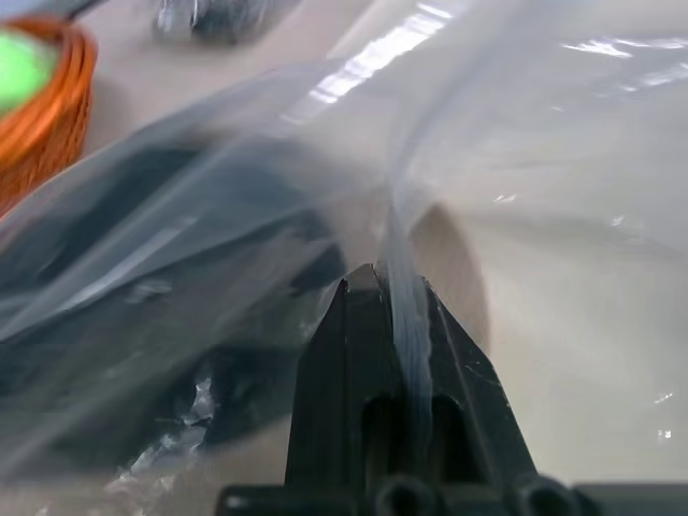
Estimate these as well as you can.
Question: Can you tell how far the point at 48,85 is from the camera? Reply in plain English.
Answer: Maybe 21.9 cm.

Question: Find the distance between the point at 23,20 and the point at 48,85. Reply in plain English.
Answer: Estimated: 9.6 cm.

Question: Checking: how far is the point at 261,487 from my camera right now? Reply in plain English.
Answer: It's about 5.4 cm away.

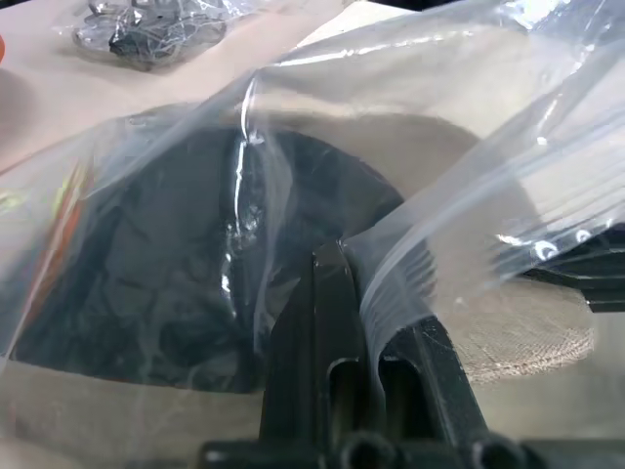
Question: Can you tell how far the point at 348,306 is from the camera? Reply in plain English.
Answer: Maybe 6.9 cm.

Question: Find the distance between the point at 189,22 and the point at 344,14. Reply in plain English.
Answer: Estimated: 21.4 cm.

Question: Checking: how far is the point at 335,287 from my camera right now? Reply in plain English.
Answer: It's about 7.2 cm away.

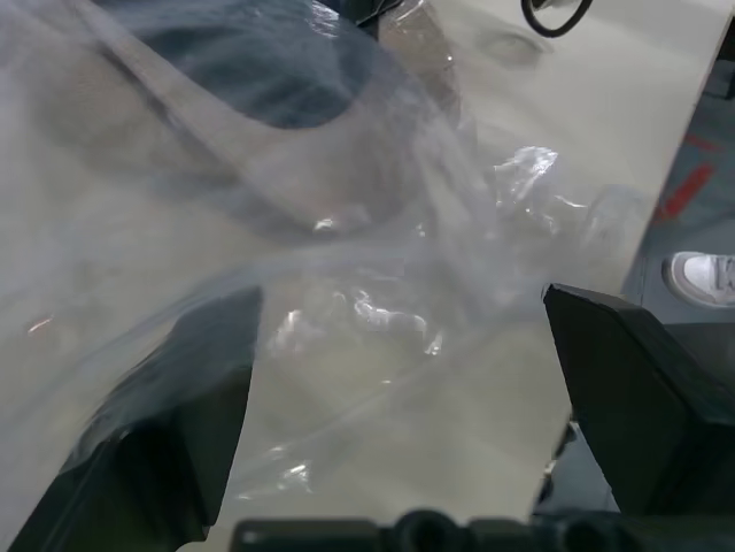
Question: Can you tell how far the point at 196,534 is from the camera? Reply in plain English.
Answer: Maybe 7.3 cm.

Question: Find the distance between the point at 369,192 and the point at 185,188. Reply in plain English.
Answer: Estimated: 7.5 cm.

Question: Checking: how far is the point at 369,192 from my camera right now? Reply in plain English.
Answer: It's about 18.8 cm away.

